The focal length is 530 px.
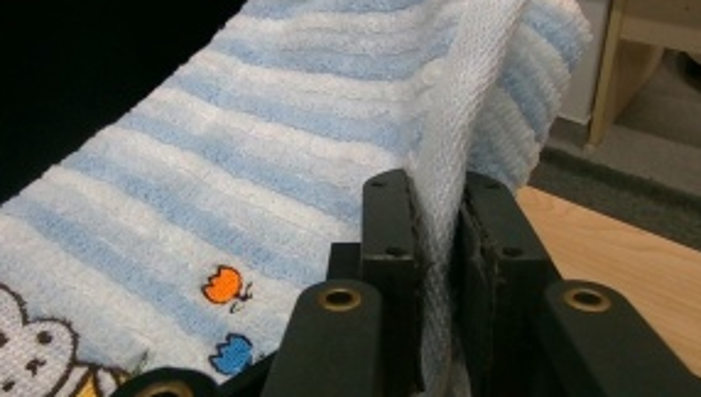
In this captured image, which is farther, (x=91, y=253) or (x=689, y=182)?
(x=689, y=182)

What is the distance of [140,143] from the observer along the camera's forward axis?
0.141 m

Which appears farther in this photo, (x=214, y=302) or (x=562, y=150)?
(x=562, y=150)

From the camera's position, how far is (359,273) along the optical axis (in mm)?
73

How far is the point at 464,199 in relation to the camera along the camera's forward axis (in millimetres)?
88

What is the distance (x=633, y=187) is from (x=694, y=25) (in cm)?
40.4

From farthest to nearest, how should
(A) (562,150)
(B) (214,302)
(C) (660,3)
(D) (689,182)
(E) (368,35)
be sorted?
1. (A) (562,150)
2. (D) (689,182)
3. (C) (660,3)
4. (E) (368,35)
5. (B) (214,302)

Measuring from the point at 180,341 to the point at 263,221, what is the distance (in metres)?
0.029

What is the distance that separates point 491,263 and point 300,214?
2.04 inches

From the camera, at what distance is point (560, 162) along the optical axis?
55.37 inches

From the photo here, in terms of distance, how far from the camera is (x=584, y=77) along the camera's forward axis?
1.340 metres

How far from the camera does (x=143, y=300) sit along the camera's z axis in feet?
0.354

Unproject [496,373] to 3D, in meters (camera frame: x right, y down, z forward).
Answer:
(0.021, 0.025, 0.074)

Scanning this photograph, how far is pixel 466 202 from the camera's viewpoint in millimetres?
87

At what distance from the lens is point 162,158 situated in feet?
0.449

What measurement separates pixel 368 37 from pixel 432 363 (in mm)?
84

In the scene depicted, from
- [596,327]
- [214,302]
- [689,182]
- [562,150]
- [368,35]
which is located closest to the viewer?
[596,327]

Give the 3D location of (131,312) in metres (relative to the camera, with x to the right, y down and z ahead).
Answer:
(-0.042, 0.022, 0.106)

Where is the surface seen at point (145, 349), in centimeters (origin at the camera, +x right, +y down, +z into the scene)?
(-3.8, 2.8, 10.2)

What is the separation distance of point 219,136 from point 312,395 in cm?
9.9

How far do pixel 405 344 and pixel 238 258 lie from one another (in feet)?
0.169

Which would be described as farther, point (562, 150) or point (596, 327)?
point (562, 150)

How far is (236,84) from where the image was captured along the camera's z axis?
0.500ft
